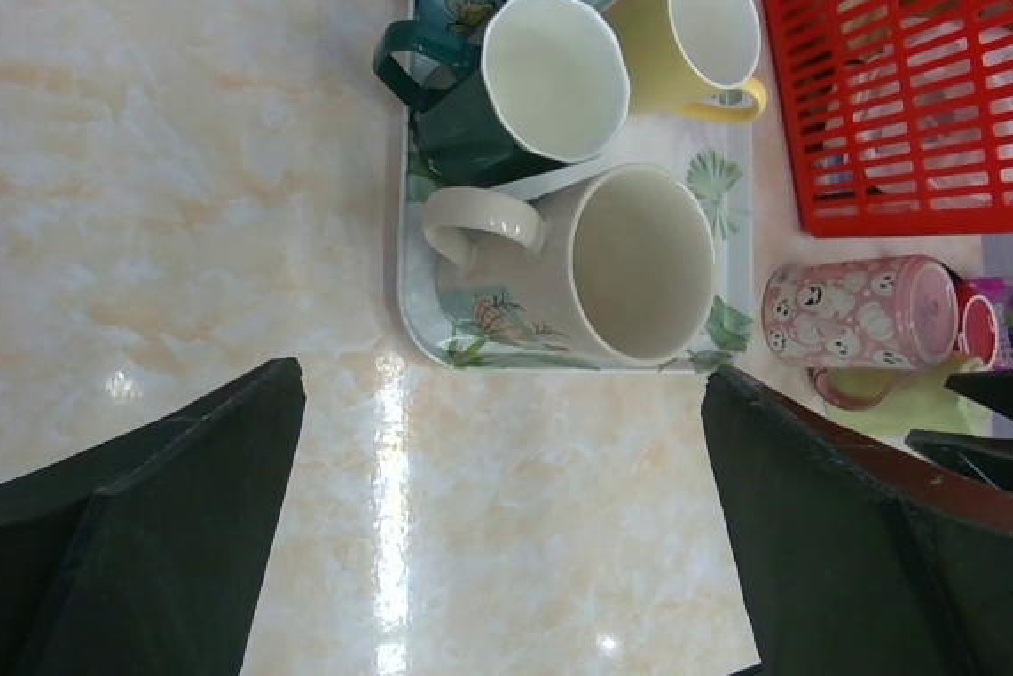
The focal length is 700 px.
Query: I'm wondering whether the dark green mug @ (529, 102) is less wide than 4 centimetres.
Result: No
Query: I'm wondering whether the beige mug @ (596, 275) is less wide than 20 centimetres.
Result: Yes
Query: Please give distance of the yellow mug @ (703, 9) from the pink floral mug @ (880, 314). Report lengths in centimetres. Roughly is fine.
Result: ~26 centimetres
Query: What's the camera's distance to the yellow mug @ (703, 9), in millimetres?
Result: ~423 millimetres
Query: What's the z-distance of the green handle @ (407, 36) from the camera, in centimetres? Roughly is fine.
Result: ~31 centimetres
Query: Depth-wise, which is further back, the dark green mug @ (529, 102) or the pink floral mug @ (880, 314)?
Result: The pink floral mug
